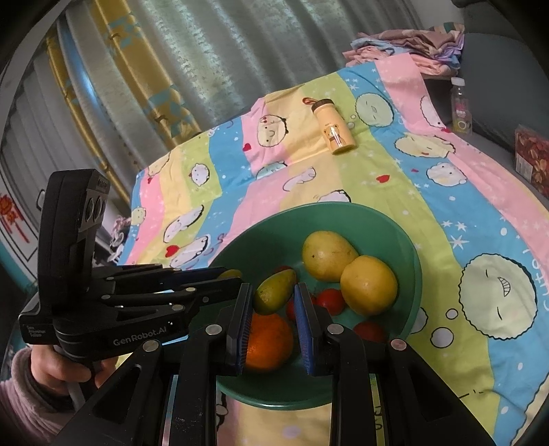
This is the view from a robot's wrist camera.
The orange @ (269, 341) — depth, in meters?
0.163 meters.
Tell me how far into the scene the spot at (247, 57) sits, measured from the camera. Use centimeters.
72.4 centimeters.
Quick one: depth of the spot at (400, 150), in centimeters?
38.4 centimeters.
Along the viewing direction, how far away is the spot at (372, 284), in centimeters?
16.2 centimeters.
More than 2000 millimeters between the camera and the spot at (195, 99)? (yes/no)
No.
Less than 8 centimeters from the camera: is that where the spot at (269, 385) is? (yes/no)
No.
